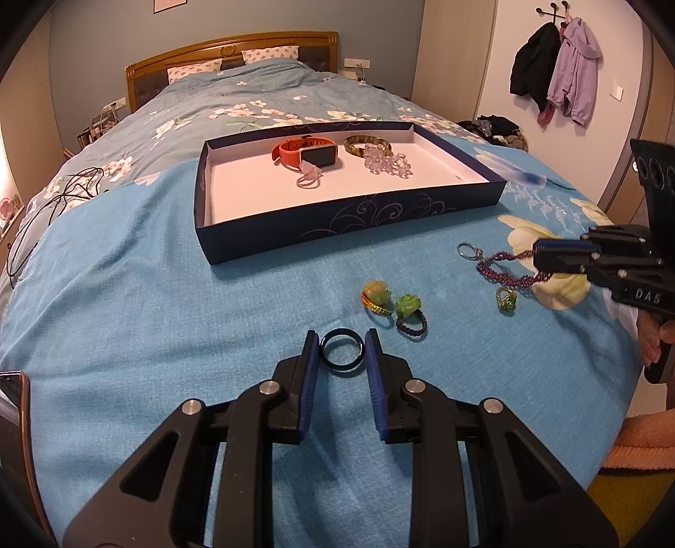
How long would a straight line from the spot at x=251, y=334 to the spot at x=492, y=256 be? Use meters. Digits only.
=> 0.191
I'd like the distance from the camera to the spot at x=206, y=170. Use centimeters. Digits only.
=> 22.9
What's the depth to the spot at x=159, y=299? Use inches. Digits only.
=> 5.5
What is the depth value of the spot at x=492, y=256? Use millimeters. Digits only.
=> 191
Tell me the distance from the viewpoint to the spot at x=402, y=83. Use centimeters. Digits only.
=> 209.8
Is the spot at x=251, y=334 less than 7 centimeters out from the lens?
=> no
